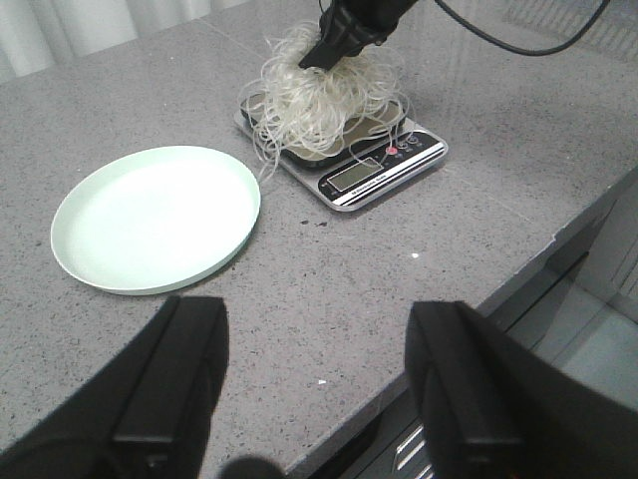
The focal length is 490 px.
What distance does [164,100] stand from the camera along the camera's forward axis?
0.614 meters

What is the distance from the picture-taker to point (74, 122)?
0.587 m

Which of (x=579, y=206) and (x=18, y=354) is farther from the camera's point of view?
(x=579, y=206)

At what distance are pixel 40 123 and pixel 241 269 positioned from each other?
0.356m

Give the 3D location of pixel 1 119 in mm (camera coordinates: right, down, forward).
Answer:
(-386, -119, 597)

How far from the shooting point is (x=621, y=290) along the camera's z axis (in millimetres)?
1267

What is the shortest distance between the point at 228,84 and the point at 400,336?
0.419 metres

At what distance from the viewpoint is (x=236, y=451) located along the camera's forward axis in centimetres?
31.1

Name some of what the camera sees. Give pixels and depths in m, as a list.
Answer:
- vermicelli [319, 95]: 0.457 m
- plate [155, 221]: 0.452 m

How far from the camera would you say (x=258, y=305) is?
1.273 ft

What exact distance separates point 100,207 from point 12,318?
0.123 metres

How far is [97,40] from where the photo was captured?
0.723 meters

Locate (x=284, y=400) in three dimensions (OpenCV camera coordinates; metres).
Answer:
(-0.024, 0.124, 0.333)

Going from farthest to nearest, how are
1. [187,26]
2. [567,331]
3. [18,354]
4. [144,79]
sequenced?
[567,331] → [187,26] → [144,79] → [18,354]

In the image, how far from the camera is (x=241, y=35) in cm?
73.8

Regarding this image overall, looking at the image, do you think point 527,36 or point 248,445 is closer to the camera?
point 248,445

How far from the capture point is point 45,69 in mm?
684

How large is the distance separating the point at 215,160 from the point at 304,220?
0.117 meters
